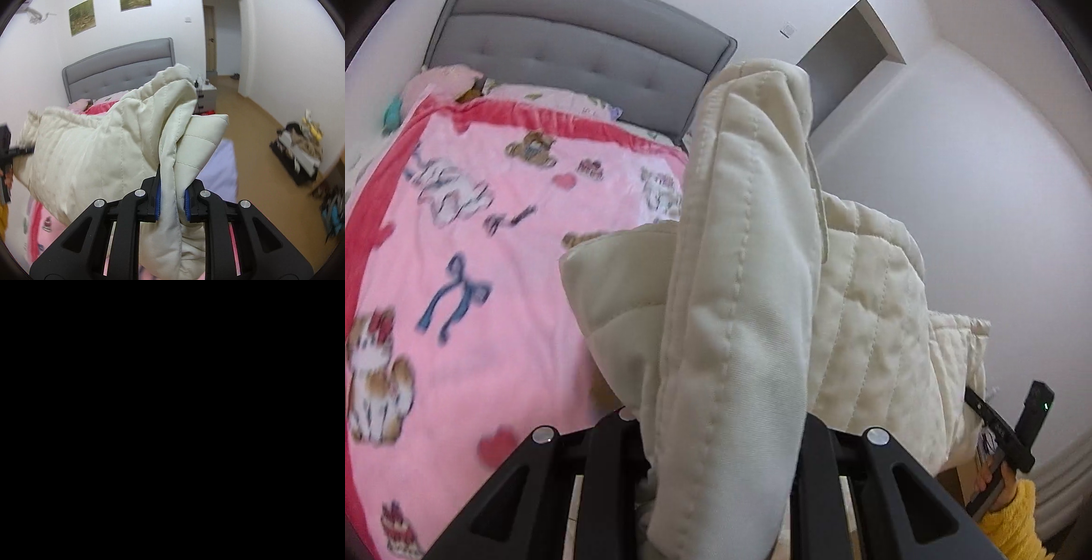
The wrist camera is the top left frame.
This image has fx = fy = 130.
(1) How far does the nightstand located at (207,95) lie from the point of view of this shot? A rough figure will do.
Solution: 1.6 m.
(2) Determine whether the lilac folded cover located at (220,168) is positioned at a distance of less than 0.2 m from the camera. Answer yes or no.
Solution: No.
(3) Who is nearer to the camera, the spot at (82,108) or the spot at (254,121)?
Solution: The spot at (82,108).
(4) depth from camera for the spot at (242,161)
A rough figure will do.
Solution: 1.2 m.
(5) How far away from the viewer does the spot at (237,54) sit? A rough figure will do.
Solution: 3.0 m.
(6) what depth is the spot at (165,27) at
A rough figure will do.
Solution: 1.3 m.
